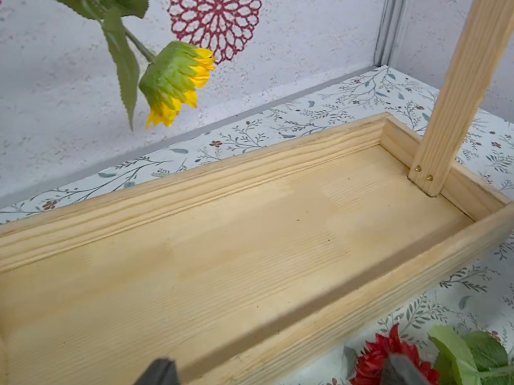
<question>If someone blew on the green leaf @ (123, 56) from the side facing away from the middle of the photo, which way would it drift in the image, left or right?
A. right
B. left</question>
<answer>A.</answer>
<question>Which side of the frame should the arm head for if it wants to avoid the green leaf: left or right?
A. right
B. left</question>
<answer>A.</answer>
